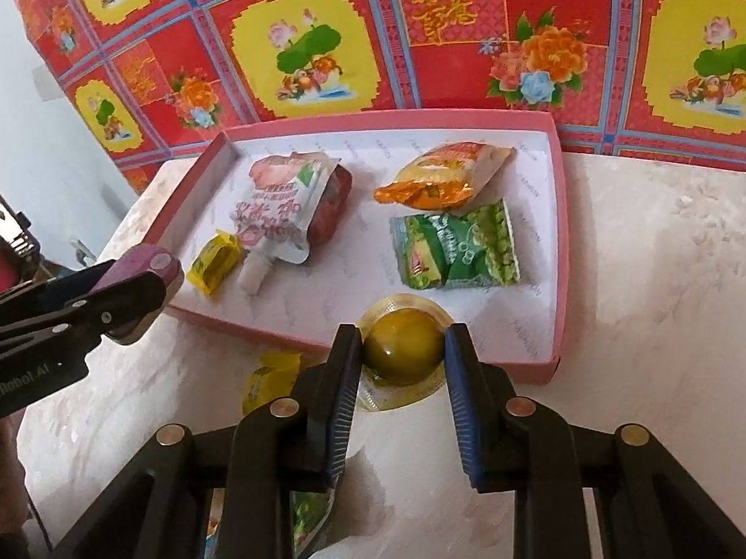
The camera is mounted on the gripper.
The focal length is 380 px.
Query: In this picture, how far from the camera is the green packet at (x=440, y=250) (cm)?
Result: 18.9
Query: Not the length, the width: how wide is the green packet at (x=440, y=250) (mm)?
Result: 37
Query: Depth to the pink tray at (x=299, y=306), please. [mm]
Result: 214
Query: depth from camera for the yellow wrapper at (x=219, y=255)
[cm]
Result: 23.1
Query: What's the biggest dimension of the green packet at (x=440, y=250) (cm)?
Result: 5.9
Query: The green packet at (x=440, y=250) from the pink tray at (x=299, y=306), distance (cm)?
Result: 9.0
